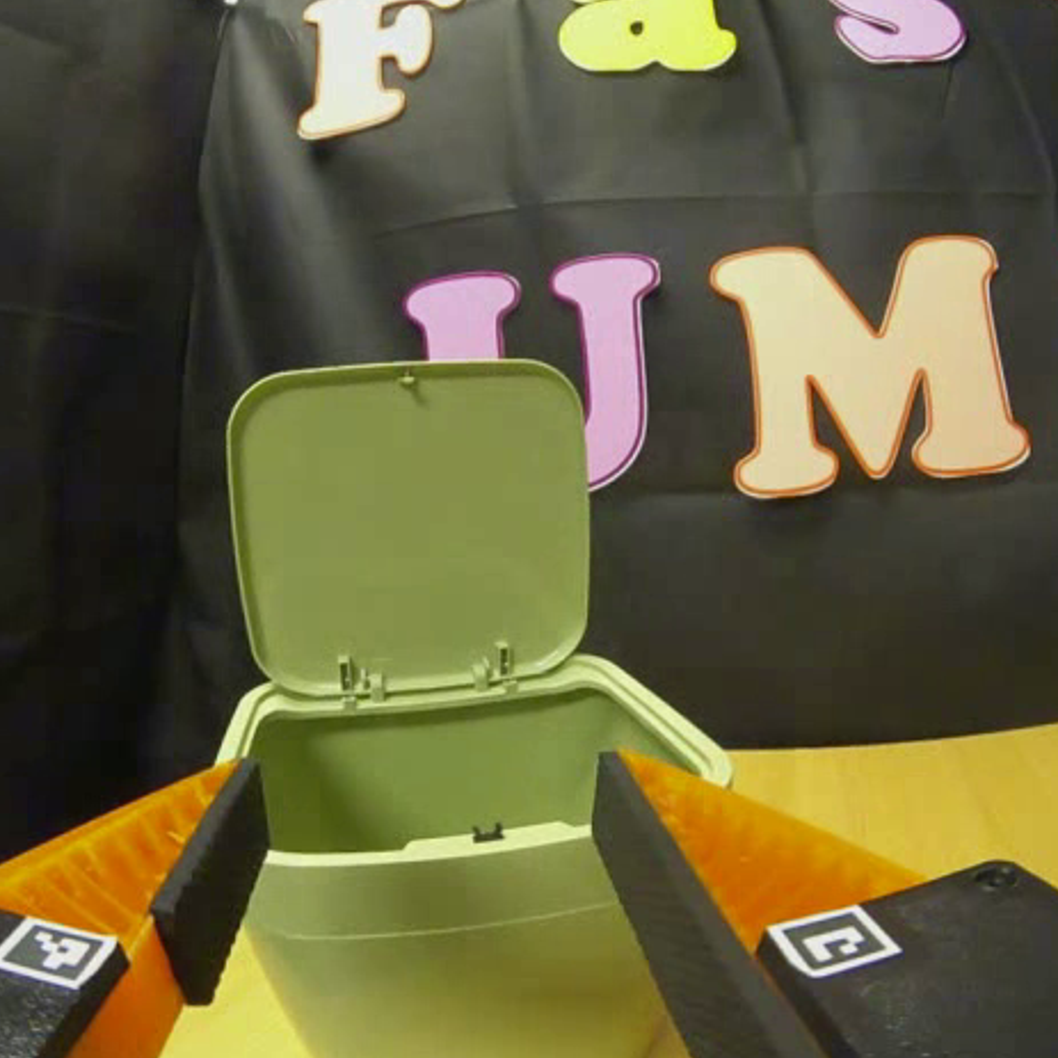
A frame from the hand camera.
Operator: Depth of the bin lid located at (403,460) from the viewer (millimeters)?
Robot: 372 mm from the camera.
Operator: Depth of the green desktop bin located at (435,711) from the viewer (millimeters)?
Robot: 391 mm from the camera.
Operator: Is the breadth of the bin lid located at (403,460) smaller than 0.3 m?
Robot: Yes.
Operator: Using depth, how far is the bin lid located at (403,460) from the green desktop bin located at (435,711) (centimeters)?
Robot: It comes to 16.9 cm.
